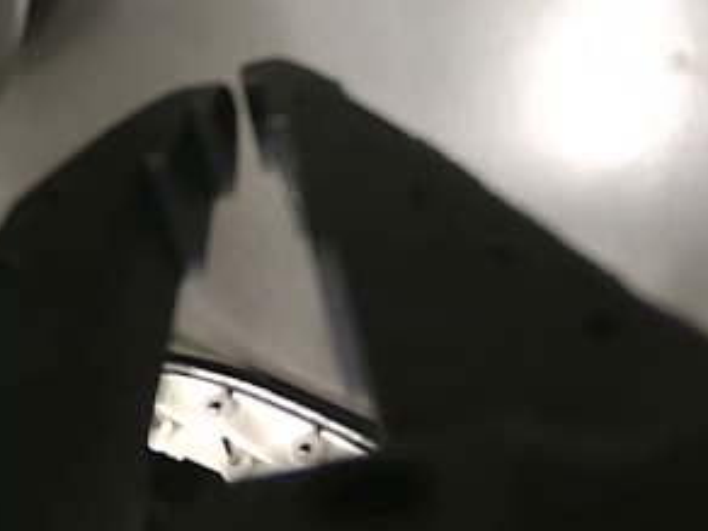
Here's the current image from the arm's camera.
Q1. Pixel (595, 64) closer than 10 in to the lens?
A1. yes

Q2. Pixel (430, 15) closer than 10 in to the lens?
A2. yes

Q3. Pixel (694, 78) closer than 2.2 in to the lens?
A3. no

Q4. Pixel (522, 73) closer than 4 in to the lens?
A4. no

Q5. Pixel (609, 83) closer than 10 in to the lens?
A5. yes

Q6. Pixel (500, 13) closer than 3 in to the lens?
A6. no

